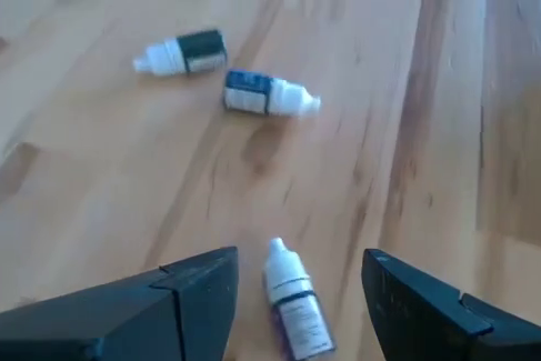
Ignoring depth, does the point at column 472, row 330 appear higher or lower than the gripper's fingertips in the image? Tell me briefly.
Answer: In the image, the point at column 472, row 330 appears lower than the gripper's fingertips.
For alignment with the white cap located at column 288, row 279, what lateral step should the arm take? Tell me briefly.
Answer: Maybe 4 mm to the left.
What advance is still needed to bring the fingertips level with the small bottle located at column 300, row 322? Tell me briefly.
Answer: Something like 9 mm.
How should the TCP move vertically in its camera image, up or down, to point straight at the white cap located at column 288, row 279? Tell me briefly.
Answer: Should be down.
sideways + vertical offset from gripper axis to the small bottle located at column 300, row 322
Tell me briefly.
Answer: Roughly 0 mm to the left and 30 mm down.
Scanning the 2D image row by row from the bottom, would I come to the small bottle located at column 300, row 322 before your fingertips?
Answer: Yes.
